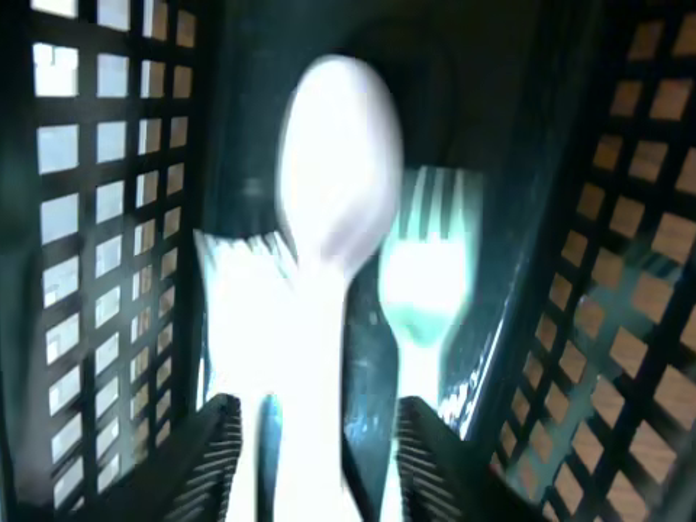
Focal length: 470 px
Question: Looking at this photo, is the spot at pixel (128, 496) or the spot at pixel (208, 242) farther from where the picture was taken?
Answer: The spot at pixel (208, 242)

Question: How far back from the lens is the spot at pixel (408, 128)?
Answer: Approximately 14 cm

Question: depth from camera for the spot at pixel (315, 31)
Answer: Approximately 13 cm

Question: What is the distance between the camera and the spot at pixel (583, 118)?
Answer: Approximately 13 cm

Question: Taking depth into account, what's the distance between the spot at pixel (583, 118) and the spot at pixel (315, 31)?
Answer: Approximately 8 cm

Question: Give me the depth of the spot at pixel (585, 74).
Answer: Approximately 13 cm

